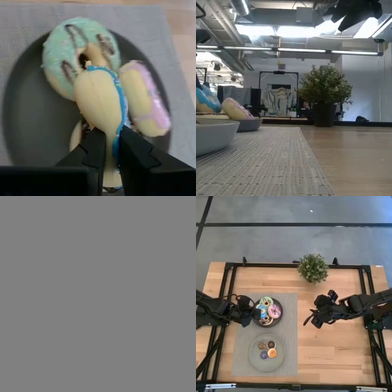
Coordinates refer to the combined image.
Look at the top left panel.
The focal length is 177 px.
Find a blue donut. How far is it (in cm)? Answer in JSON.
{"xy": [102, 101], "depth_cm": 9.4}
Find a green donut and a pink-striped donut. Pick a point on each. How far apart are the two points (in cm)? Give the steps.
Green donut: pixel (75, 46), depth ≈ 16.1 cm
Pink-striped donut: pixel (146, 103), depth ≈ 15.4 cm
Gap across the image ≈ 8.1 cm
Depth gap = 16.1 - 15.4 = 0.7 cm
Distance = sqrt(gap across the image^2 + depth gap^2) = sqrt(8.1^2 + 0.7^2) = 8.1 cm
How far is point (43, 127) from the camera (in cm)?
16.9
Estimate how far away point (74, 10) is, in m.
0.219
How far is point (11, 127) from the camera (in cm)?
15.1
